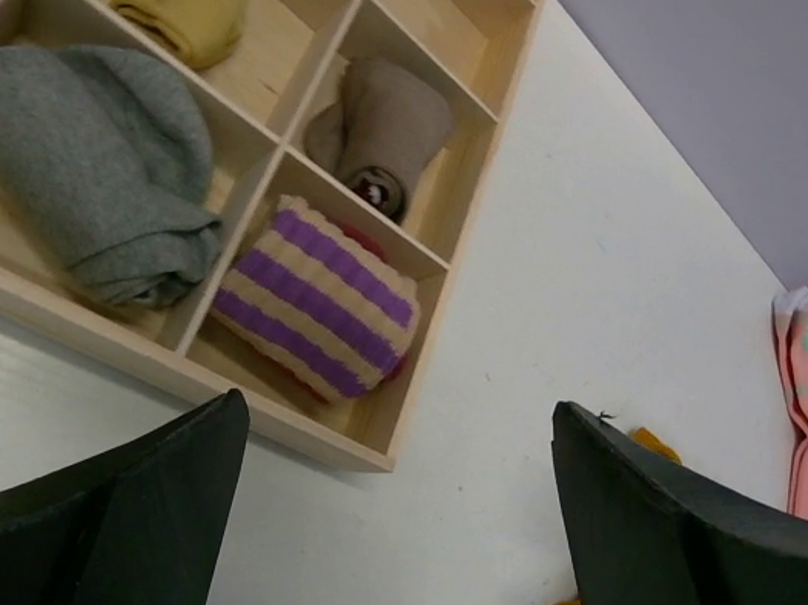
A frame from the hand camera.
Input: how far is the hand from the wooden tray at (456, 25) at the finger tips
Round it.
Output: 36 centimeters
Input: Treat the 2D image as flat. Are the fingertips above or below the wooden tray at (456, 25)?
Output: below
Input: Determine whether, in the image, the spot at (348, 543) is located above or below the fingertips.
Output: below
